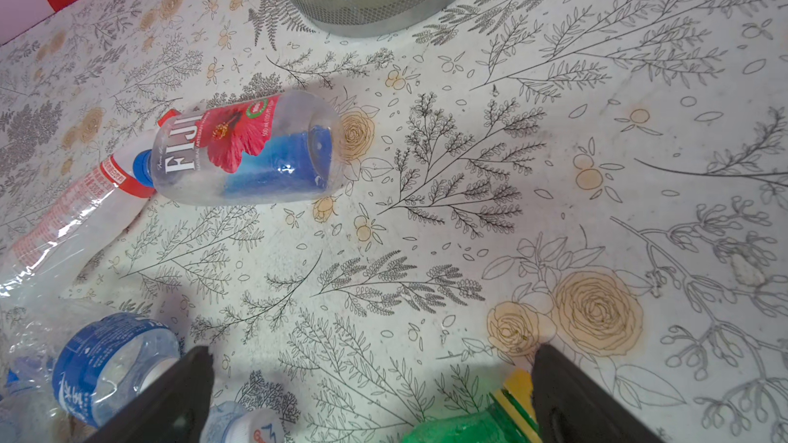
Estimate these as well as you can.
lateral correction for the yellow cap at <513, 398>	Right
